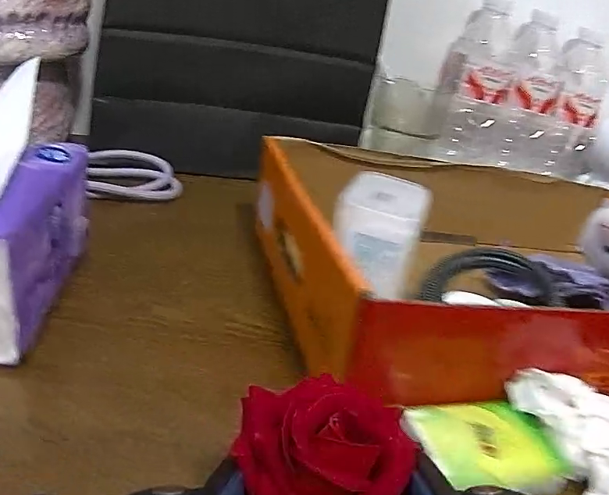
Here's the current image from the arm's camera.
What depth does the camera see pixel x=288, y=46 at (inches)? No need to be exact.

20

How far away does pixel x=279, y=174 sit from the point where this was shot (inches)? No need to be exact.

14

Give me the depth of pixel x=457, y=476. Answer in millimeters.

210

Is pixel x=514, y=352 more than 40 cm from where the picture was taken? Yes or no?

no

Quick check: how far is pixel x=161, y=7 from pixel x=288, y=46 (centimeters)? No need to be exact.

12

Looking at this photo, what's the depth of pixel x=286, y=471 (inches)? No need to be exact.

5

